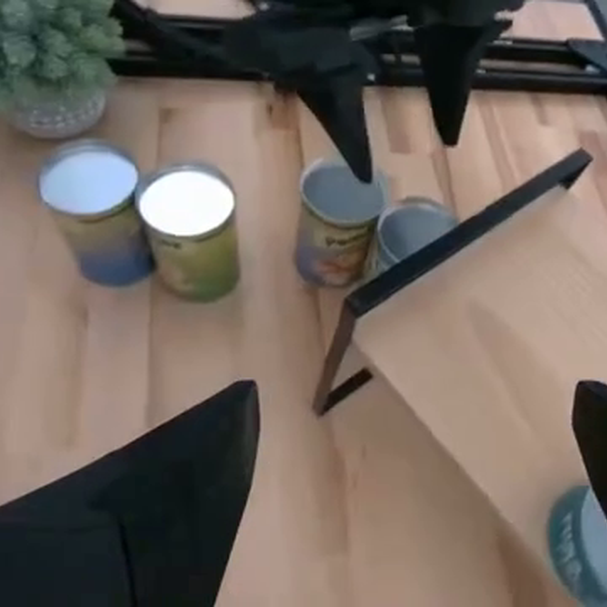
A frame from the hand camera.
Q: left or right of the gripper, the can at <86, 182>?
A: left
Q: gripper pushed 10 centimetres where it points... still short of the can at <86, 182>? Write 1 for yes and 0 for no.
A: 1
